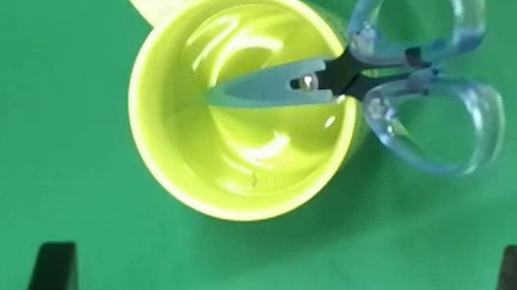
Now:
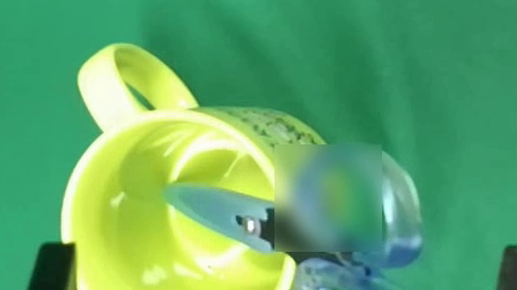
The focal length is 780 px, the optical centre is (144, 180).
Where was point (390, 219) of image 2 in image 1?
[458, 11]
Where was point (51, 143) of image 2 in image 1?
[88, 74]
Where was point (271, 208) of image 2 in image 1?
[327, 58]
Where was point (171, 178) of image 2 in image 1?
[211, 83]
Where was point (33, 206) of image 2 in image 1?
[78, 137]
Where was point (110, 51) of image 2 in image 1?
out of view
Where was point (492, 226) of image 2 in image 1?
out of view
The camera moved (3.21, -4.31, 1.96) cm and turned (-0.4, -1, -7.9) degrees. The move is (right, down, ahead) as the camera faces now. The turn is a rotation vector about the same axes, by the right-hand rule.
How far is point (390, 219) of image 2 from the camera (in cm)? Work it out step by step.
In image 1: (458, 11)
Lens distortion: small
Without the rotation = (458, 11) rotated by (0.4, 1, 7.9) degrees = (495, 50)
Disparity in y = 50 - 219 = -169 px
Pixels from centre = 50 - 180 = -130 px
Depth = (focal length · move down - pixels from centre · move ahead) / disparity = (780 · (-4.31) - (-130) · 1.96) / (-169) = (-3361.8 - (-254.8)) / (-169) = -3107 / (-169) = 18.4 cm
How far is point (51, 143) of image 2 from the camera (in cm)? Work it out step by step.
In image 1: (88, 74)
Lens distortion: small
Without the rotation = (88, 74) rotated by (0.4, 1, 7.9) degrees = (117, 63)
Disparity in y = 63 - 143 = -80 px
Pixels from centre = 63 - 180 = -117 px
Depth = (focal length · move down - pixels from centre · move ahead) / disparity = (780 · (-4.31) - (-117) · 1.96) / (-80) = (-3361.8 - (-229.32)) / (-80) = -3132.48 / (-80) = 39.2 cm
